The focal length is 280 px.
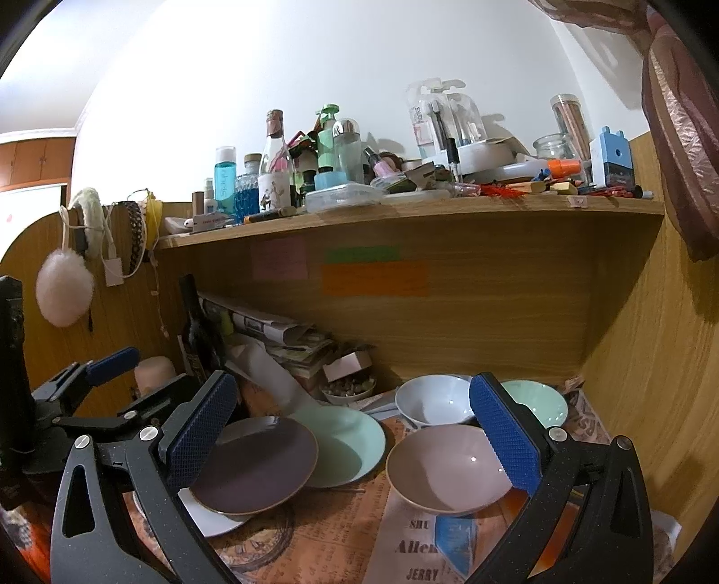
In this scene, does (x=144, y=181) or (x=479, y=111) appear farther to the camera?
(x=144, y=181)

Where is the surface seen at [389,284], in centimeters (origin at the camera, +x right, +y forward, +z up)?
(6.9, 50.4, 2.4)

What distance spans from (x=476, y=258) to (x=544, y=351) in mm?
223

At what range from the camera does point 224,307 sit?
484 millimetres

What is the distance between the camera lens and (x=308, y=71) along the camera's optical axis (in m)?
0.46

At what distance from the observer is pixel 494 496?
8.52 inches

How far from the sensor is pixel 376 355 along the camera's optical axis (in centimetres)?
54.6

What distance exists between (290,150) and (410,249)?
0.28 meters

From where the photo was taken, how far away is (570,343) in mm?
393

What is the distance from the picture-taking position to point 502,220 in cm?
40.1

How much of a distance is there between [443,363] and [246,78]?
0.83 m

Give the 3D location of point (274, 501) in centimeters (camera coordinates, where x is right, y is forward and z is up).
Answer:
(-8.7, 24.1, -23.0)

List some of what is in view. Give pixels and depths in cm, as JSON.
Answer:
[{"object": "pink bowl", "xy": [445, 470], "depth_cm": 31.0}]

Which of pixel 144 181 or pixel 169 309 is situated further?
pixel 144 181

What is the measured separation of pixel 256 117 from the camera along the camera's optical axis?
0.53m

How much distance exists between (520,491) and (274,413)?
0.40 metres

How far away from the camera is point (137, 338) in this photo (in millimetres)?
397
